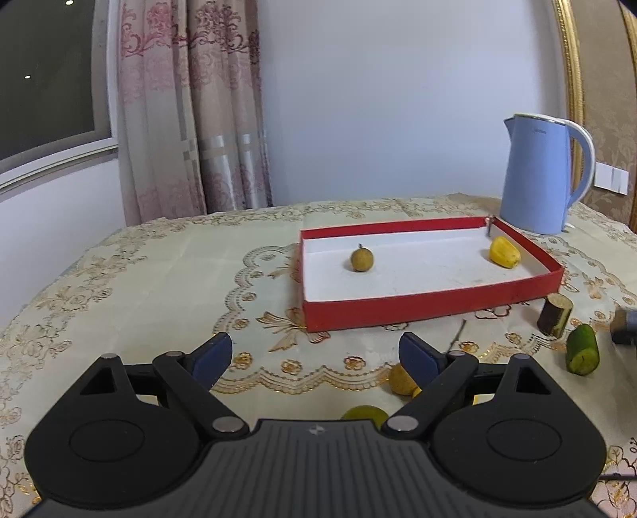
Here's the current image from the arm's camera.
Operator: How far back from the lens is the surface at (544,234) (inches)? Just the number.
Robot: 18.0
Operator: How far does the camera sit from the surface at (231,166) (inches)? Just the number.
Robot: 36.7
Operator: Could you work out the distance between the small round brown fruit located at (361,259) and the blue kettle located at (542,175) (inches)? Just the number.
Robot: 16.2
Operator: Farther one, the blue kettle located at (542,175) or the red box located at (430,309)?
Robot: blue kettle
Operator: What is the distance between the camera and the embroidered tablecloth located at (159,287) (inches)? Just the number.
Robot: 14.6
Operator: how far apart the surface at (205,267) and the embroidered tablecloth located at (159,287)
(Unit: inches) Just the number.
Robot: 3.0
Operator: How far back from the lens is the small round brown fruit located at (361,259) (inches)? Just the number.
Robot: 14.1
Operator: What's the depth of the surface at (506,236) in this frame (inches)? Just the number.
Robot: 15.5
